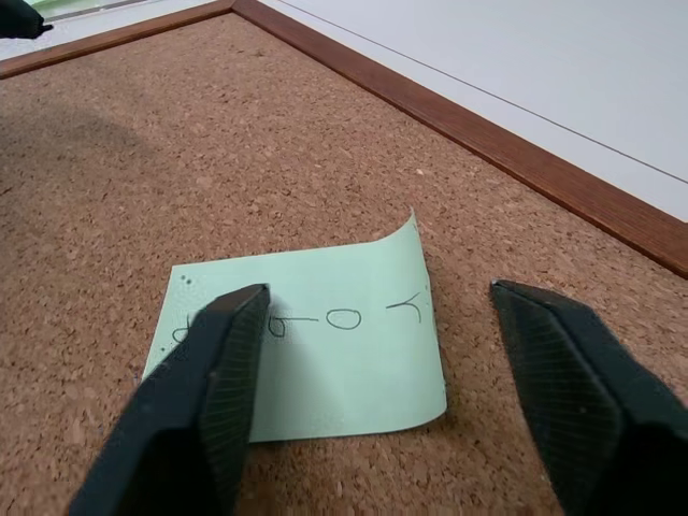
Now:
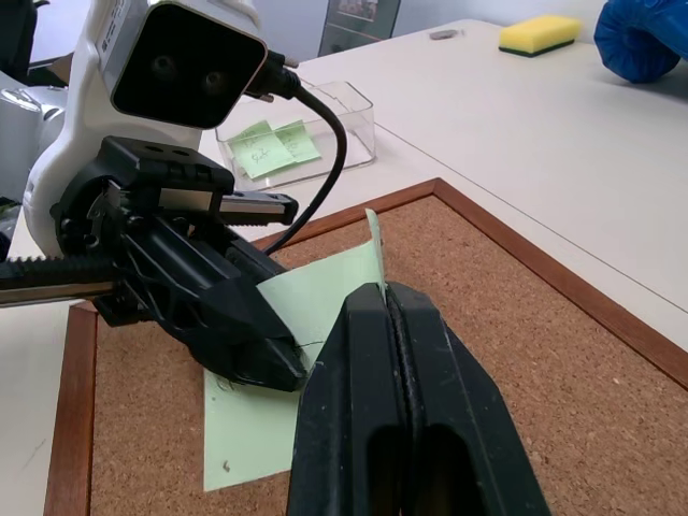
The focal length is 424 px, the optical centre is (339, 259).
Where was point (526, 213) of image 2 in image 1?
[349, 28]
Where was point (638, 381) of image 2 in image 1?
[446, 168]
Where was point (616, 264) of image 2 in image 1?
[445, 66]
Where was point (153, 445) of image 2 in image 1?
out of view
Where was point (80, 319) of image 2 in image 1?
out of view
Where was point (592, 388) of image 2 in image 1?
[388, 183]
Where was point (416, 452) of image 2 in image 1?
on the gripper
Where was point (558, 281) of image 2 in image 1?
[366, 77]
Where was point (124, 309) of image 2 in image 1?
out of view
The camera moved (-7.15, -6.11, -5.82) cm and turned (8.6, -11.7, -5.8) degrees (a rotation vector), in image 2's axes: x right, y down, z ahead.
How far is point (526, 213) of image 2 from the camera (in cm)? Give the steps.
In image 1: (349, 28)
Lens distortion: small
Without the rotation = (349, 28) rotated by (-8.6, 11.7, 5.8) degrees = (453, 106)
Disparity in y = 106 - 213 = -107 px
Pixels from centre = 106 - 259 = -153 px
Depth = (focal length * move down - pixels from centre * move ahead) / disparity = (424 * (-6.11) - (-153) * (-5.82)) / (-107) = (-2590.64 - 890.46) / (-107) = -3481.1 / (-107) = 32.5 cm
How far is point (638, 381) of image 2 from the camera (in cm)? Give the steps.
In image 1: (446, 168)
Lens distortion: small
Without the rotation = (446, 168) rotated by (-8.6, 11.7, 5.8) degrees = (548, 245)
Disparity in y = 245 - 381 = -136 px
Pixels from centre = 245 - 259 = -14 px
Depth = (focal length * move down - pixels from centre * move ahead) / disparity = (424 * (-6.11) - (-14) * (-5.82)) / (-136) = (-2590.64 - 81.48) / (-136) = -2672.12 / (-136) = 19.6 cm
